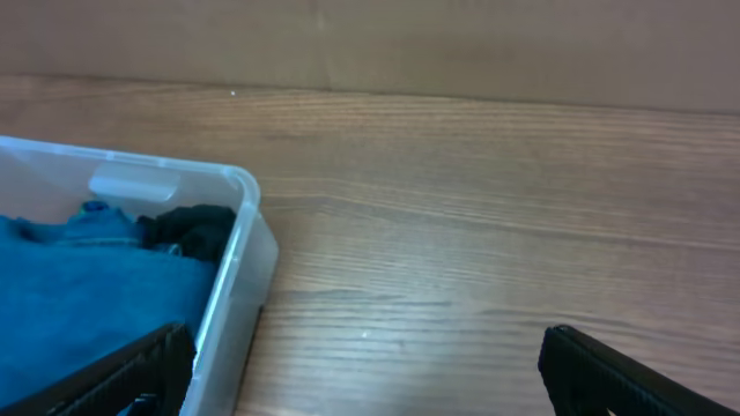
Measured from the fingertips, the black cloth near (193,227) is 28.7 cm away.
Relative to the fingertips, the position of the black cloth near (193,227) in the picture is higher.
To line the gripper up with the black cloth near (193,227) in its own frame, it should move 15.7 cm to the left and 8.5 cm down.
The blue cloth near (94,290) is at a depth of 27.7 cm.
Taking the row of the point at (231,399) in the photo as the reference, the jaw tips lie above it.
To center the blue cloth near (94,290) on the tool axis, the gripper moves 20.4 cm to the left and 10.1 cm down.
